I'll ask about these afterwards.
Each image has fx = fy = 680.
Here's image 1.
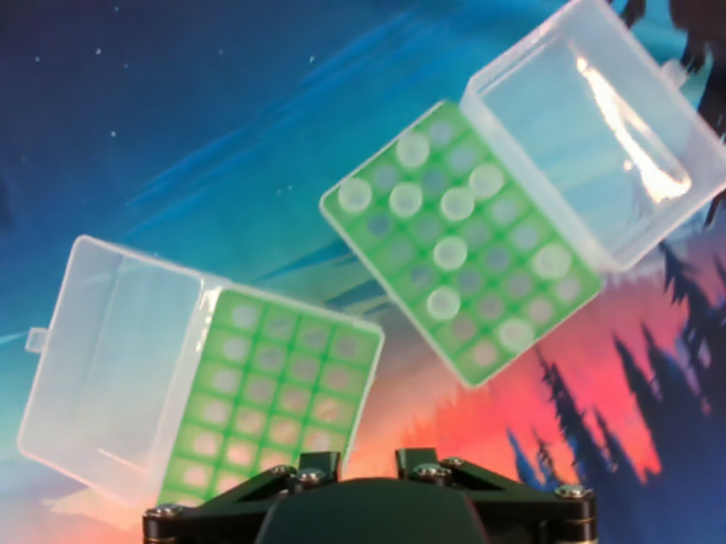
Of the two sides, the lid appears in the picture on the left.
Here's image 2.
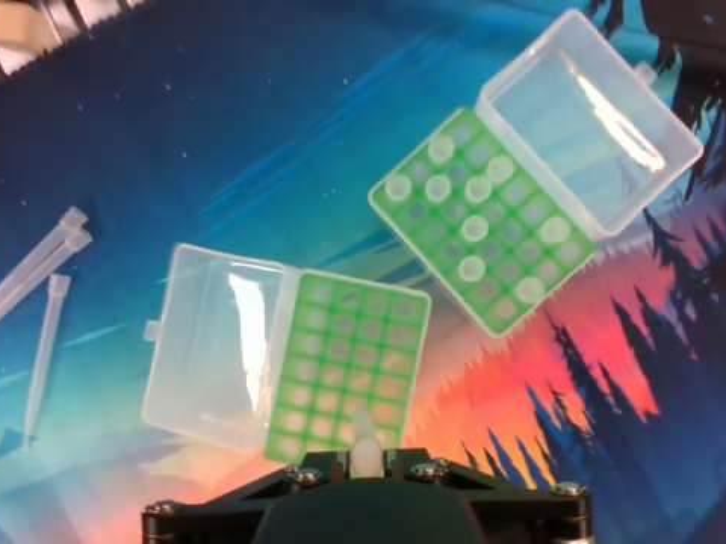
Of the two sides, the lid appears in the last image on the right.
